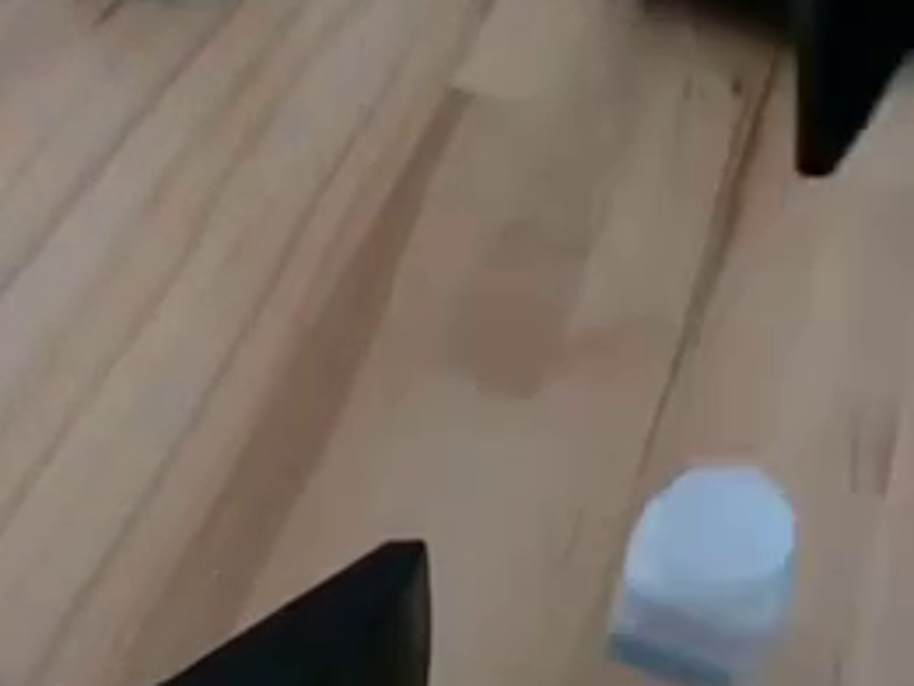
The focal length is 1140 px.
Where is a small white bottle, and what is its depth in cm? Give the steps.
Location: (702, 610)
Opposite edges: (625, 557), (789, 592)
Size in the image = sqrt((789 - 625)^2 + (592 - 557)^2) = 168 px
Real size ≈ 5.0 cm
Depth = focal length * real size / size in the image = 1140 * 5.0 / 168 = 33.9 cm
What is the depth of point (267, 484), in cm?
41.0
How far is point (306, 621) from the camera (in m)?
0.086
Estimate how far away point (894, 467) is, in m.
0.442
